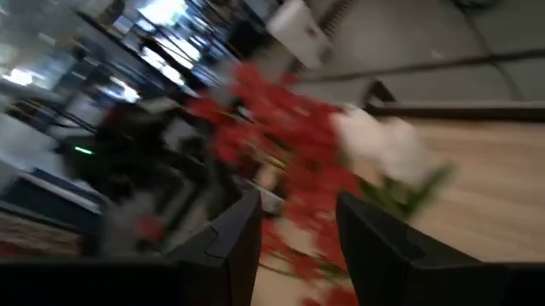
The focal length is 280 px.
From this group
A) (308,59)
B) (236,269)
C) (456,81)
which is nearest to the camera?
(236,269)

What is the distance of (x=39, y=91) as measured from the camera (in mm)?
4181

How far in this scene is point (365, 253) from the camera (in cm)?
7.8

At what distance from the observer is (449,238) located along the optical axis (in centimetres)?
40.0

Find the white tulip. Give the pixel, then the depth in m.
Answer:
(384,145), 0.186 m

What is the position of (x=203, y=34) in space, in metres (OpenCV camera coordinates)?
(-1.226, -2.051, 4.705)

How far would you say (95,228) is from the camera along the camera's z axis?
4.595 metres

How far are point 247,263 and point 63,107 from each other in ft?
18.048

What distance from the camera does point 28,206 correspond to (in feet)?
13.863

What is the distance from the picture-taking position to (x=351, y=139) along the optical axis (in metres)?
0.208

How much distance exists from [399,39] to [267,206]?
6.870 feet

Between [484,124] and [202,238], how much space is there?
54.6cm

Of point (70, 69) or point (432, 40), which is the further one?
point (70, 69)

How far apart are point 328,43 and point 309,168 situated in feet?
9.969

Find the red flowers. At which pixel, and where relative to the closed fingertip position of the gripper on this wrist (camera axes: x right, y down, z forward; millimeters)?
(272,127), offset (-12, -40, 113)

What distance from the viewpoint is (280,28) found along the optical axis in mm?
2634

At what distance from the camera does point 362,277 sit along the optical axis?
0.081m

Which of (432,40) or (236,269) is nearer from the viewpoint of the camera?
(236,269)

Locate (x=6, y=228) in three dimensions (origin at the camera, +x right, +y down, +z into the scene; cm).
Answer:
(-345.9, 95.5, 353.2)
